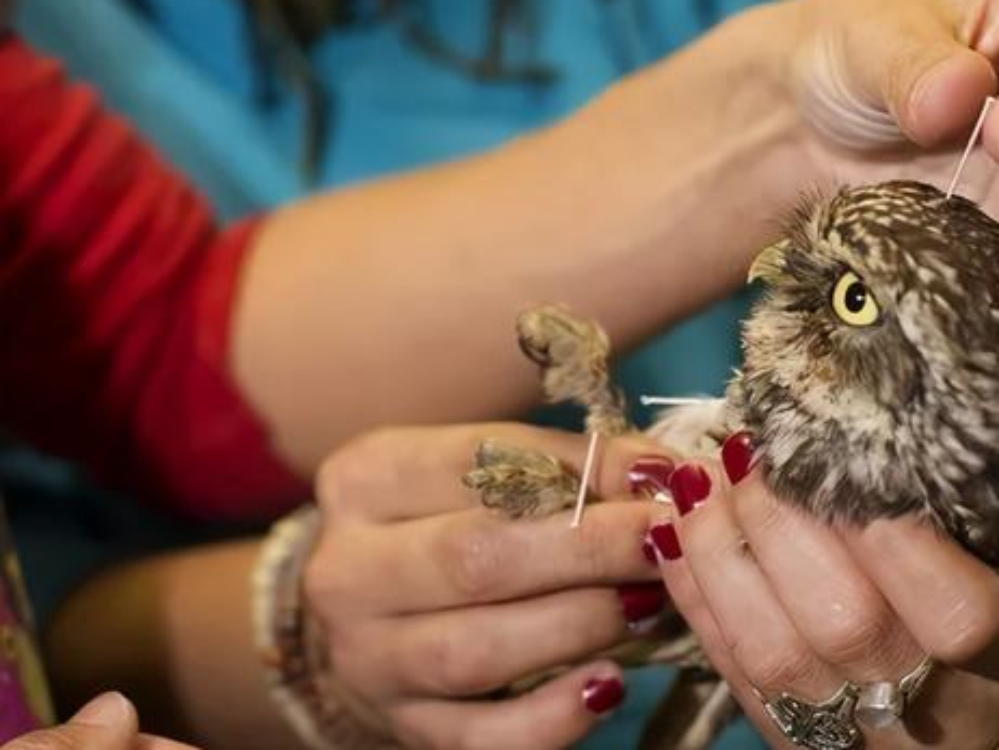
1. How much farther from the camera is the spot at column 533, row 614 than the owl near column 853, row 403? Roughly is fine.
5 inches
2. Camera distance of the needle in owl neck near column 969, row 145? Roughly is fine.
25 inches
3. Does the camera see the spot at column 390, row 608 at a greater distance than the silver ring near column 818, row 720? (Y/N)
Y
4. I want to know how far the spot at column 930, row 167 is from the camera. Roughly is fine.
26 inches
5. Depth to the spot at column 801, row 405, please. Roughly is fine.
26 inches
6. dist the owl near column 853, row 403 to the silver ring near column 818, row 720? Roughly is fine.
3 inches
7. Say how far the spot at column 801, row 405 is from the needle in owl neck near column 969, row 145. Roughly is fine.
3 inches
8. Give an estimate of the distance between the spot at column 533, row 614 and the spot at column 390, row 608. Roughly is fine.
2 inches
